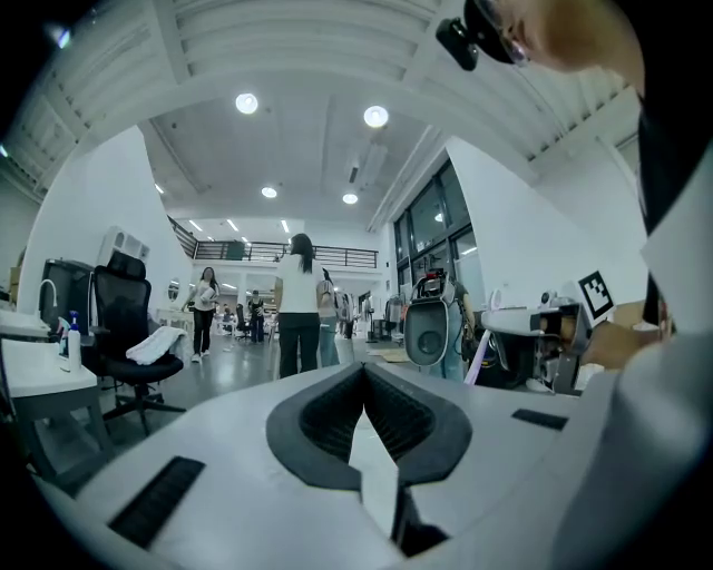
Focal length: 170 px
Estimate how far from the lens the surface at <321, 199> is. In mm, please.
6131 mm.
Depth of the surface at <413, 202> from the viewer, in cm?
505.9 cm.
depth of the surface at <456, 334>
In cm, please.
117.2 cm.
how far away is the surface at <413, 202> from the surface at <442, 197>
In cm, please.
145.8 cm.
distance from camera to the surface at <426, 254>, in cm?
432.5 cm.
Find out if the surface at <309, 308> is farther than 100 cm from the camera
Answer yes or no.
Yes.
